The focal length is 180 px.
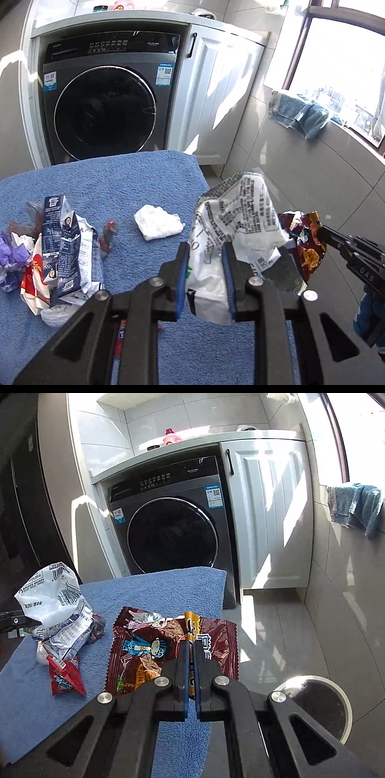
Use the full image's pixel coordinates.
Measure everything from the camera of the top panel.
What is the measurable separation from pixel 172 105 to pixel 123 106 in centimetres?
23.0

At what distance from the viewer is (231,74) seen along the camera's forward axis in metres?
0.76

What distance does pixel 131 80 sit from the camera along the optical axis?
60.8 cm

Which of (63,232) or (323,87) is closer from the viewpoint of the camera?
(63,232)

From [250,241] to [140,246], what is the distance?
213 millimetres

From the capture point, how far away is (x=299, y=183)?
0.65 m

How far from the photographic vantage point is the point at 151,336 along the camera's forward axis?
46mm

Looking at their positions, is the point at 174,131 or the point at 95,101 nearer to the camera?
the point at 95,101

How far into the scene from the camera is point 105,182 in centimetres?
36.2

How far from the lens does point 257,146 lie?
34.48 inches

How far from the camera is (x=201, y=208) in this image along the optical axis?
117mm

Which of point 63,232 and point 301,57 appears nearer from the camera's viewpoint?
point 63,232

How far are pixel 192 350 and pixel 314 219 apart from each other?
23.5cm

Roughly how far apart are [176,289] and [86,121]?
2.707ft

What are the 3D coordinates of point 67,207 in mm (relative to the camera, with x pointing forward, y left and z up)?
(227, 190, -20)

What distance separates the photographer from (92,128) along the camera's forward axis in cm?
69.0

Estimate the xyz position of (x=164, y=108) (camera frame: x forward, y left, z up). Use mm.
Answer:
(771, 131, 385)
